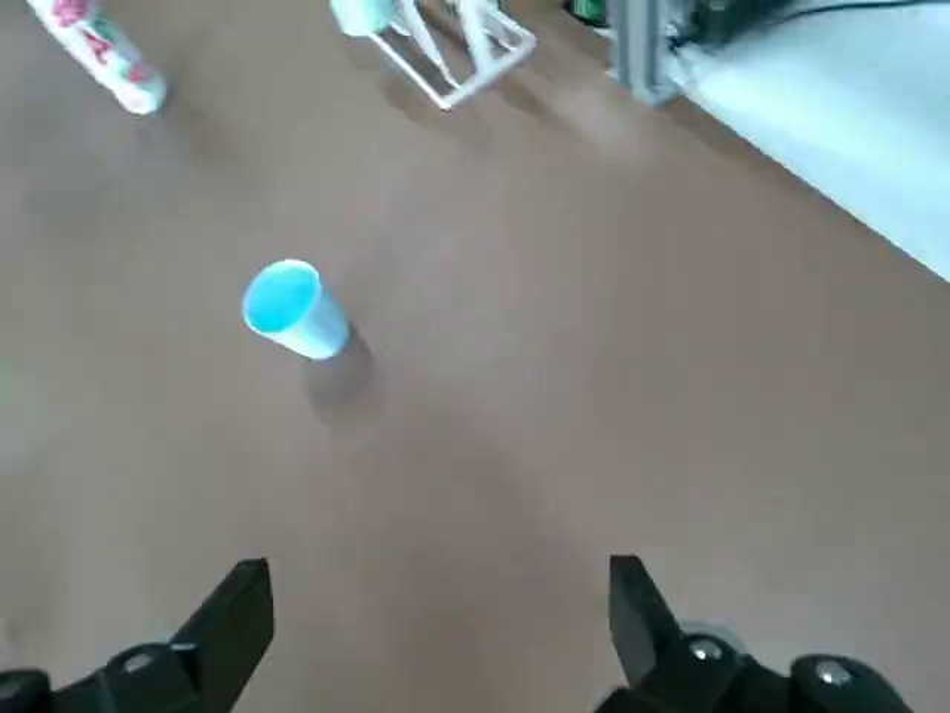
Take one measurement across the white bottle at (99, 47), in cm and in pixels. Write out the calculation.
Physical span ≈ 6.8 cm
Edges: (81, 64), (120, 29)
Span in the image = √((120 − 81)² + (64 − 29)²) = 52 px
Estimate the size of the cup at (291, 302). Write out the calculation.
Physical span ≈ 10.1 cm
Edges: (251, 282), (349, 331)
Span in the image = √((349 − 251)² + (331 − 282)²) = 110 px
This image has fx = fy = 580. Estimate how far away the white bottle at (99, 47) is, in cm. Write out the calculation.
Depth = focal length × physical span / span in the image = 580 × 6.8 / 52 = 75.8 cm
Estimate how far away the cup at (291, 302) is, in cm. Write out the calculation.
Depth = focal length × physical span / span in the image = 580 × 10.1 / 110 = 53.3 cm
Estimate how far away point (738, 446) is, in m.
0.448
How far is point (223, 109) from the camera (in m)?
0.785
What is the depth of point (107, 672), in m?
0.094
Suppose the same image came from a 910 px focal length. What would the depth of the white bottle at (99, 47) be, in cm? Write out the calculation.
Depth = focal length × physical span / span in the image = 910 × 6.8 / 52 = 119.0 cm
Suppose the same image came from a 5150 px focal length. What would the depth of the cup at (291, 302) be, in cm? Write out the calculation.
Depth = focal length × physical span / span in the image = 5150 × 10.1 / 110 = 472.9 cm
